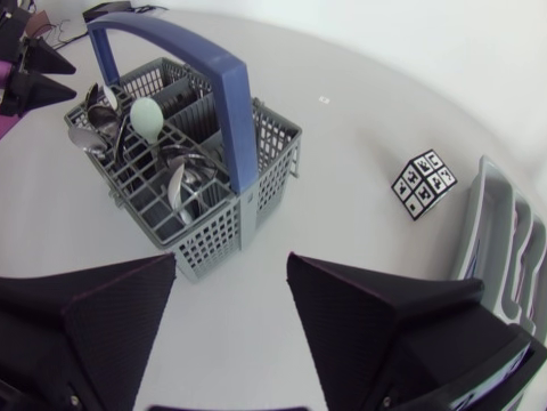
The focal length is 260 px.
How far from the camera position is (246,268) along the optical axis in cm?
27.0

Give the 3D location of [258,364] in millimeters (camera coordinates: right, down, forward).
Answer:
(-10, 157, 221)

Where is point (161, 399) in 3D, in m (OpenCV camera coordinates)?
(-0.102, 0.197, 0.188)

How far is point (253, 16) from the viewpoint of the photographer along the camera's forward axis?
61.7 centimetres

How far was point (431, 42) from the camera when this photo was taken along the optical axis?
1.436ft

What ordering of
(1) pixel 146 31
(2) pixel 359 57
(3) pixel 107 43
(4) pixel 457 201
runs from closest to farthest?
(1) pixel 146 31
(3) pixel 107 43
(4) pixel 457 201
(2) pixel 359 57

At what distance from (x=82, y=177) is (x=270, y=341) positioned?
338mm

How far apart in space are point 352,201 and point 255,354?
216 mm

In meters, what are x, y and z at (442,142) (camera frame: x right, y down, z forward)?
(0.336, -0.115, 0.418)

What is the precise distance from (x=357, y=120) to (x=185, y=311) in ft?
1.260

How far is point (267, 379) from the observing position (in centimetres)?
21.4

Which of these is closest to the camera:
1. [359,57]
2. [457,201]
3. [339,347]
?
[339,347]

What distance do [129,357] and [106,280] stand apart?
1.16 inches

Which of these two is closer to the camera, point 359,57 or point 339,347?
point 339,347

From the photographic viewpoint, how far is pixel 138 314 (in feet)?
0.232

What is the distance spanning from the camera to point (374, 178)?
35.0 cm

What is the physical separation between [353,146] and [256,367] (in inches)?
12.68

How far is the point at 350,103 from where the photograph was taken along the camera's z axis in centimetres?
43.4

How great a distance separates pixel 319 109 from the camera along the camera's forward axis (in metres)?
0.416

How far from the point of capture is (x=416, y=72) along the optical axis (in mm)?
519

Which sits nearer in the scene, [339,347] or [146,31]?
[339,347]

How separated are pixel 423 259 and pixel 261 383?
24.1cm

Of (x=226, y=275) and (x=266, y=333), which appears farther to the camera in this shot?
(x=226, y=275)
